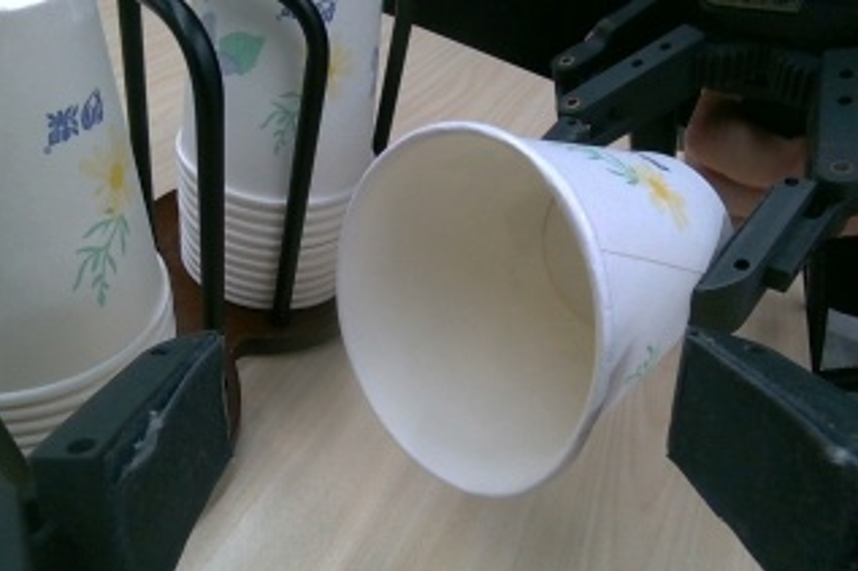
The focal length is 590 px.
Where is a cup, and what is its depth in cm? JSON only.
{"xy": [529, 247], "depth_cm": 16.3}
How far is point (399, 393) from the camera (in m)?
0.142
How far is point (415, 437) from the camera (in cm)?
13.8
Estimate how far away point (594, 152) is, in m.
0.117
